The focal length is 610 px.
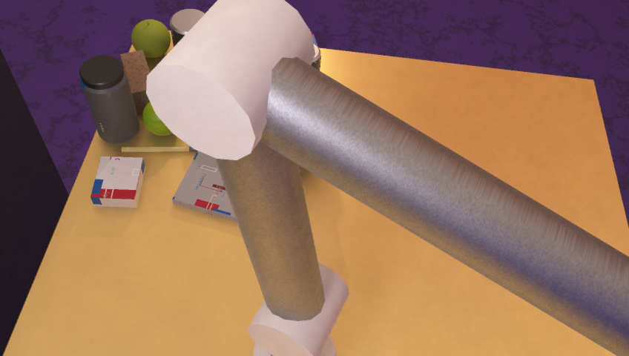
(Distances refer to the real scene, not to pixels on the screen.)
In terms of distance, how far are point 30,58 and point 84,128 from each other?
0.44m

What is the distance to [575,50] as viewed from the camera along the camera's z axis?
8.502 ft

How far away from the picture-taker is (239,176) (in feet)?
1.64

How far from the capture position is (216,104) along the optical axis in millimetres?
416

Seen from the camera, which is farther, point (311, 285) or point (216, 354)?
point (216, 354)

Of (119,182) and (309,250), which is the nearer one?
(309,250)

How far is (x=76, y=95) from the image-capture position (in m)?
2.27

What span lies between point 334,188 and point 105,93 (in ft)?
1.36

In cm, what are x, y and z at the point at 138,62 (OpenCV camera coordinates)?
(-32.9, -21.6, 114.1)

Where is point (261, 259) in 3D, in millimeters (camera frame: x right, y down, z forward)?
(-52, 80, 599)

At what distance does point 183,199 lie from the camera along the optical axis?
1.02 meters

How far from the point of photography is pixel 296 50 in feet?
1.48

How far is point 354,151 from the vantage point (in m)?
0.43

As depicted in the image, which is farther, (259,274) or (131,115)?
(131,115)

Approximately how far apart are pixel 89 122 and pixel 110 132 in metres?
1.22

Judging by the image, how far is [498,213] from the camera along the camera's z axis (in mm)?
430

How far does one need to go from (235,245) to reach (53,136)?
1425 millimetres
